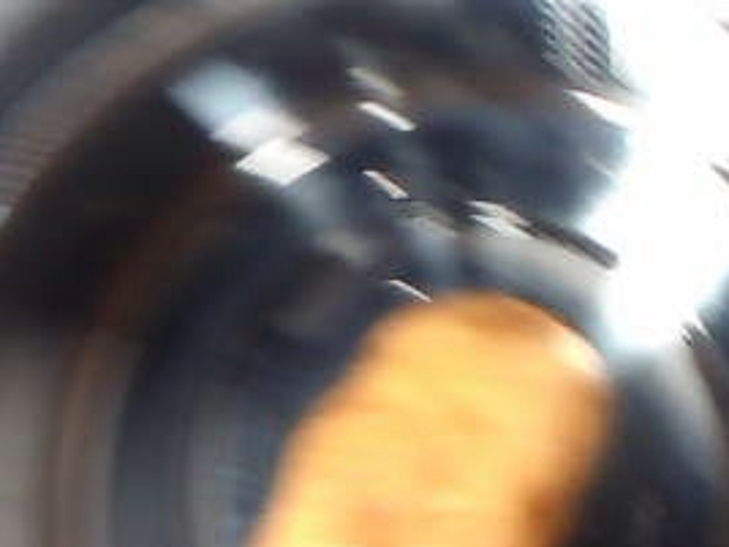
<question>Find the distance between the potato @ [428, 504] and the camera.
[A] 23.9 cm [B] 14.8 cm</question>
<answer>A</answer>
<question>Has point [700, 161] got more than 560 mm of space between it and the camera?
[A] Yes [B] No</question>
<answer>B</answer>
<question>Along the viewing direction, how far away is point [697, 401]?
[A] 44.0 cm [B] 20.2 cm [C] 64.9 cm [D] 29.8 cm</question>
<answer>D</answer>
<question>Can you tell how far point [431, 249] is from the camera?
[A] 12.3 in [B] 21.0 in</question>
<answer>A</answer>
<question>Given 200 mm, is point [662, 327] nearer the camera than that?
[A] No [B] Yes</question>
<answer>A</answer>
